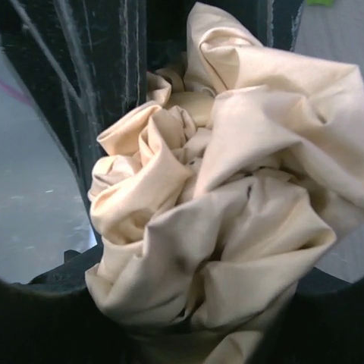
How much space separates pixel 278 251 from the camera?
61mm

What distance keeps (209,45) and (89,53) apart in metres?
0.03

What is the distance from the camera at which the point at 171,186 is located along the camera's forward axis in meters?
0.07

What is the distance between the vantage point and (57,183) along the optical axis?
1.272 feet

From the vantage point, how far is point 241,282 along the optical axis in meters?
0.06

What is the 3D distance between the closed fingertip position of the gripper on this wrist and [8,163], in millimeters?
329

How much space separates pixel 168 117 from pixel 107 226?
26mm

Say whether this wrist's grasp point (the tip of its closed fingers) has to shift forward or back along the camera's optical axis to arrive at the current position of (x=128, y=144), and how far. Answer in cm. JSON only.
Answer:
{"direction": "back", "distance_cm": 7.7}

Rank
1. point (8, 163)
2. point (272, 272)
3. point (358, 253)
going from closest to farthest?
point (272, 272) → point (358, 253) → point (8, 163)

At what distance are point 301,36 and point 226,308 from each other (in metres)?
0.38

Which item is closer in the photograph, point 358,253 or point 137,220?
point 137,220

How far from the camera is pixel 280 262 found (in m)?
0.06

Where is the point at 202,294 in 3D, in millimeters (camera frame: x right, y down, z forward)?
(4, 22, 65)

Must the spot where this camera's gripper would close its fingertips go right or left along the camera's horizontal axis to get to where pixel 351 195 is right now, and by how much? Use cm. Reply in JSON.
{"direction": "right", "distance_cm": 2.9}

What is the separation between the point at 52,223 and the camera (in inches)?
14.68

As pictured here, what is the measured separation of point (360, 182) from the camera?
0.07m

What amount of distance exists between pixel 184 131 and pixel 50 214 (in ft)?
1.12

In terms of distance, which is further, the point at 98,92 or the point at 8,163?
the point at 8,163

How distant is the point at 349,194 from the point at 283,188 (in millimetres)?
14

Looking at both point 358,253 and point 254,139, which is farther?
point 358,253

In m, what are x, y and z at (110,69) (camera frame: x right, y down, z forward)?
(-0.016, -0.025, 0.073)

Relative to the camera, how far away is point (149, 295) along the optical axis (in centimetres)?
6.1

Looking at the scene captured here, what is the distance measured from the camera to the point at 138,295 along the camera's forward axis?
0.06 metres

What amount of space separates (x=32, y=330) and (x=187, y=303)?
3.5 cm

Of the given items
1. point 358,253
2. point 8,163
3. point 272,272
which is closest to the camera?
point 272,272

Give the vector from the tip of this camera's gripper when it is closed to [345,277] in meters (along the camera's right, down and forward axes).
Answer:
(0.144, 0.070, 0.141)

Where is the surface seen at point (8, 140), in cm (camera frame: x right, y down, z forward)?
(-20.9, -5.0, 40.5)
